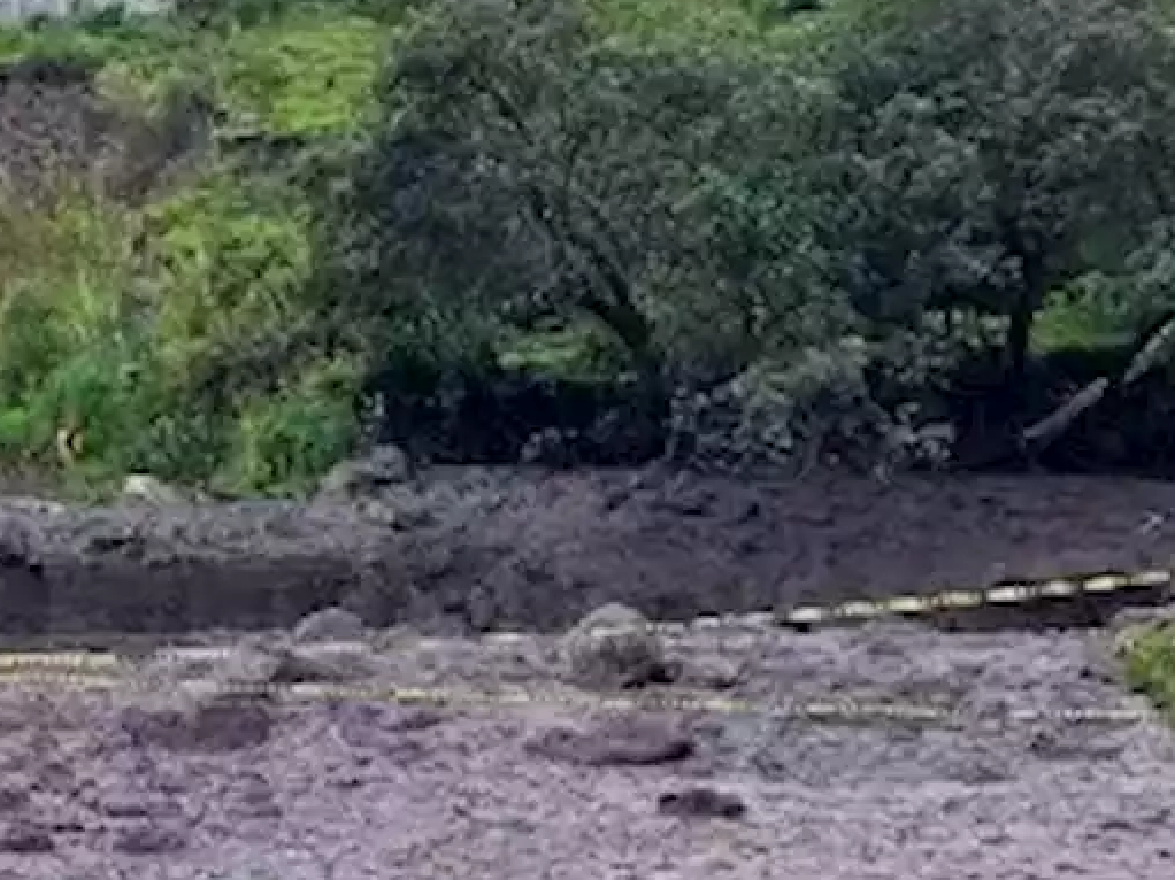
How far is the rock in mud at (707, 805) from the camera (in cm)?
1050.0
